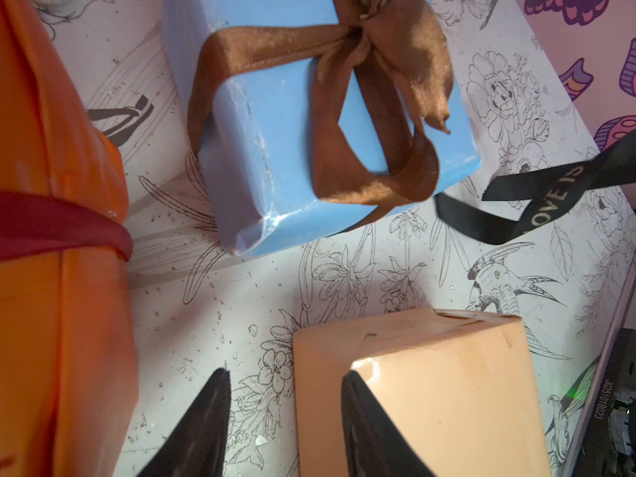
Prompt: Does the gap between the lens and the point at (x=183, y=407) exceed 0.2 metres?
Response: no

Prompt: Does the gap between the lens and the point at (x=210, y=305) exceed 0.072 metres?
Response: yes

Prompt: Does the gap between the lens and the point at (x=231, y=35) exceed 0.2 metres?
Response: no

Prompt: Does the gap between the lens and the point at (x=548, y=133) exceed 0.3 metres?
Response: yes

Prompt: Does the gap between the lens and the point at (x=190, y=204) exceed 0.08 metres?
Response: yes

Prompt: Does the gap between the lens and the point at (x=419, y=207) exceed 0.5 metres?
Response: no

